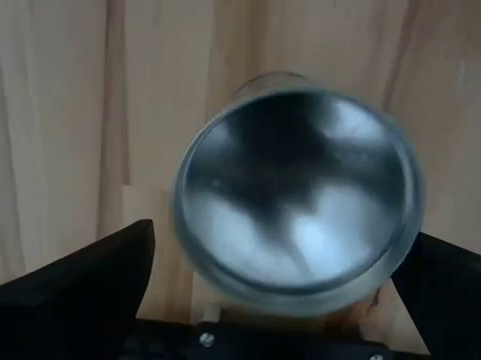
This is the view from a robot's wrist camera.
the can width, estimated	6.2 cm
